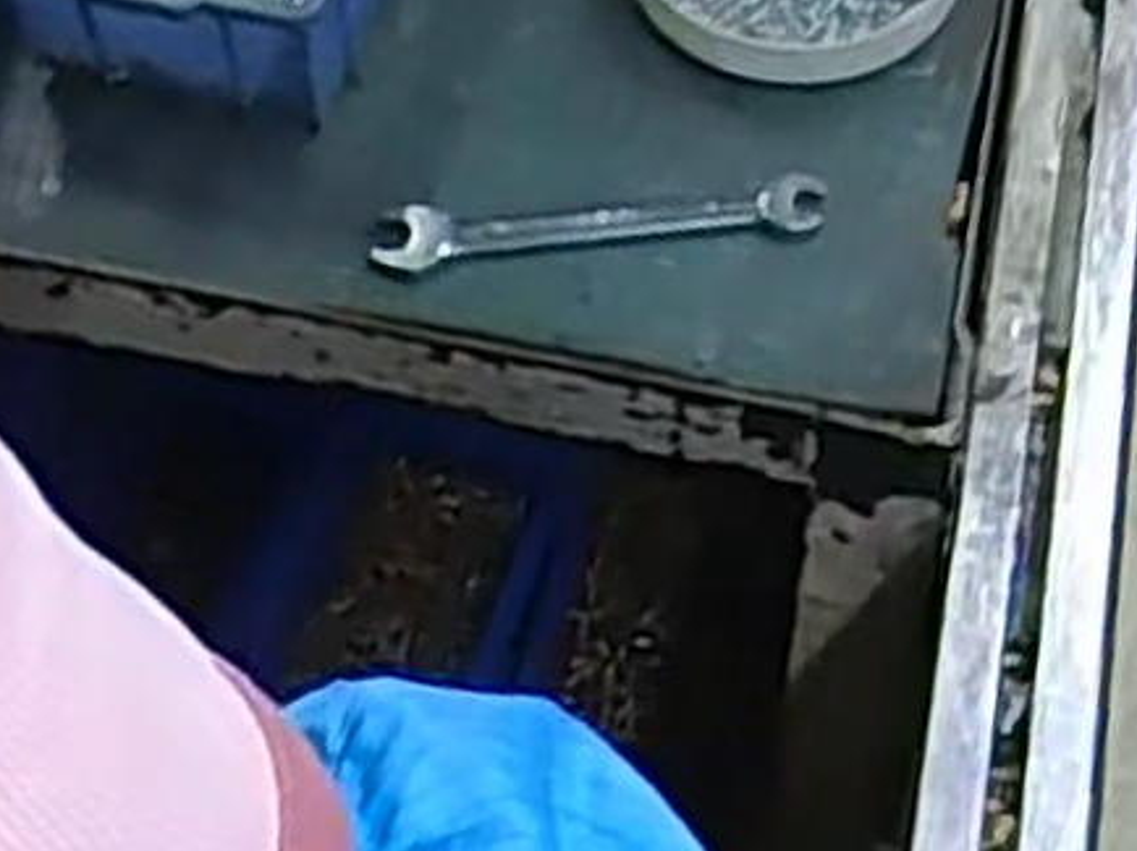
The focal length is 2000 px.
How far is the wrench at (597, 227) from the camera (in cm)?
55.3
